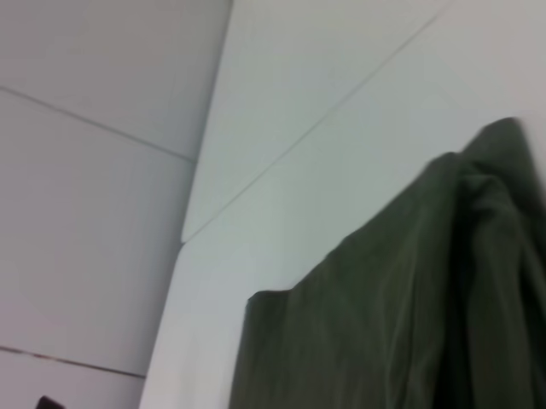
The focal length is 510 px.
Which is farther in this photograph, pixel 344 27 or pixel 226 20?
pixel 226 20

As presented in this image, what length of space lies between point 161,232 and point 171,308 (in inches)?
6.62

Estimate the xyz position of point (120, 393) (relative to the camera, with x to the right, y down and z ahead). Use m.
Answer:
(-0.245, 0.293, 0.813)

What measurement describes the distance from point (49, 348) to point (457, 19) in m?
0.719

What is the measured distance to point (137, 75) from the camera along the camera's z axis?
3.192 ft

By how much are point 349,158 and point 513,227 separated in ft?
0.677

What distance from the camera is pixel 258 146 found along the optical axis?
67.1cm

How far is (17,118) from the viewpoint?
2.790 feet

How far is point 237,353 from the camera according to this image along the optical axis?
50.1 cm

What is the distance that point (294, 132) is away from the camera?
570 millimetres

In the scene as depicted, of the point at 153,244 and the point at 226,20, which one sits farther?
the point at 226,20

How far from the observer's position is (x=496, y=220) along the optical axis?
0.251 meters

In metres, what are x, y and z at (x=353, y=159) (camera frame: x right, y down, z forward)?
(0.063, -0.038, 0.430)

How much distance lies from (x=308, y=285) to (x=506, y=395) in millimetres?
216

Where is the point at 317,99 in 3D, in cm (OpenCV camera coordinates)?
(4.2, -11.2, 54.3)

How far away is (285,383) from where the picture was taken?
1.318ft

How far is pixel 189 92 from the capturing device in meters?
1.018

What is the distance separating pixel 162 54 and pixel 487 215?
875 mm

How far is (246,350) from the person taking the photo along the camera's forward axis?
1.589 ft

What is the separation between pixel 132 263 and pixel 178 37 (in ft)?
1.531

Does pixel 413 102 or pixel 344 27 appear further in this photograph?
pixel 344 27

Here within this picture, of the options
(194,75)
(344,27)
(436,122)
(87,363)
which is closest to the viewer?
(436,122)

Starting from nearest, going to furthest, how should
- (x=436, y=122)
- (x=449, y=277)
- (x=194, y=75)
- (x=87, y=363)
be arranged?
(x=449, y=277)
(x=436, y=122)
(x=87, y=363)
(x=194, y=75)
